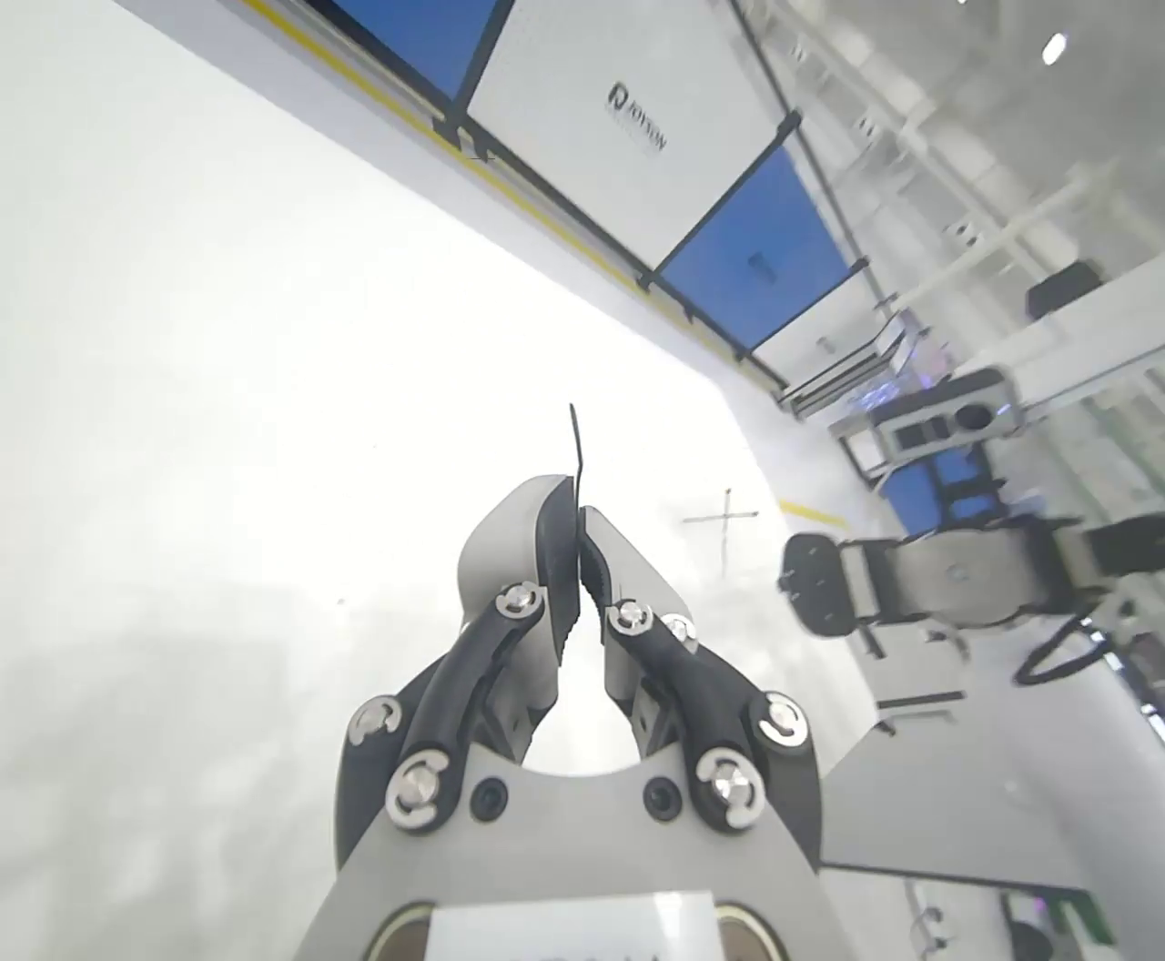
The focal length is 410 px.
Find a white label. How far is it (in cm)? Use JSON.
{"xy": [669, 925], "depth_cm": 4.5}
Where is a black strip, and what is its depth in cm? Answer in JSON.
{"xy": [790, 121], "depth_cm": 185.4}
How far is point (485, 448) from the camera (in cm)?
29.8
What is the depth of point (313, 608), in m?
0.182
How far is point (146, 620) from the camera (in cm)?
14.5
